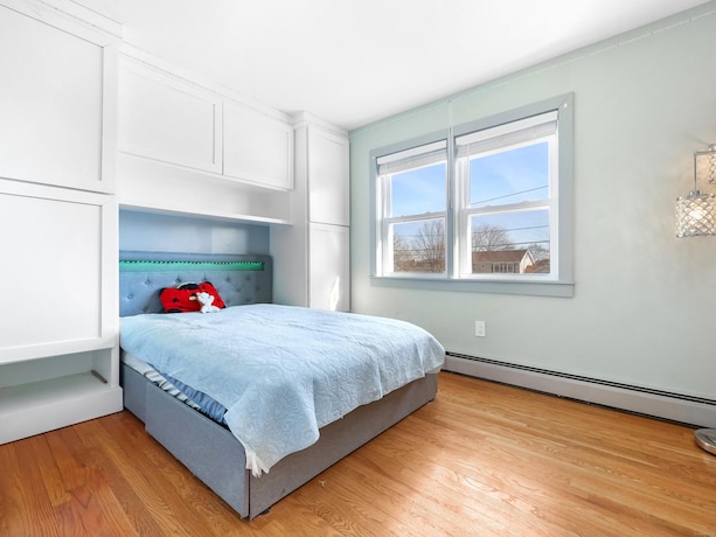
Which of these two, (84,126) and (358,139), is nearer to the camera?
(84,126)

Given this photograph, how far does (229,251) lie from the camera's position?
3.41 metres

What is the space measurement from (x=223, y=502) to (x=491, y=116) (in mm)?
3061

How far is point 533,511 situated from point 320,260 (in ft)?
8.70

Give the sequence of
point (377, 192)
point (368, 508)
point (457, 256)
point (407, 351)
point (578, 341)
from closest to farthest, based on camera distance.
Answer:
point (368, 508)
point (407, 351)
point (578, 341)
point (457, 256)
point (377, 192)

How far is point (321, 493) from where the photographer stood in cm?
143

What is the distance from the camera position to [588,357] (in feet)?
7.75

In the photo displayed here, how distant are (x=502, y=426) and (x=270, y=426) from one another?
143 cm

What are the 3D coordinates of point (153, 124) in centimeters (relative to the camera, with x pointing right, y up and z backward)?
(-153, 108, -260)

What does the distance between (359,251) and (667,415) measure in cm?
276

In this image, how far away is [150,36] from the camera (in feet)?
7.61

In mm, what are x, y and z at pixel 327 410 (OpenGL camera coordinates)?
(-129, -603, -1467)

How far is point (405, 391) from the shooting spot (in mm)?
2091

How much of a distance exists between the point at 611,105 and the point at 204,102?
119 inches

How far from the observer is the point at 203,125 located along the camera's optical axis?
2.87 meters

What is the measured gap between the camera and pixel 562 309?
2472mm

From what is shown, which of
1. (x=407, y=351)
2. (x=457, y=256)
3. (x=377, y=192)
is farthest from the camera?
(x=377, y=192)

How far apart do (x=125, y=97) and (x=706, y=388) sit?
4149 millimetres

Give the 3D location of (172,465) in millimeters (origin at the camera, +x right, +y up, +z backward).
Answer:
(-864, -916, -1613)

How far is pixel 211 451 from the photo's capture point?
1397 mm

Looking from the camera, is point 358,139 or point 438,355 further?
point 358,139

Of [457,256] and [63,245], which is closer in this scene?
[63,245]

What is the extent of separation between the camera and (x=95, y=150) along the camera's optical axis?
214cm
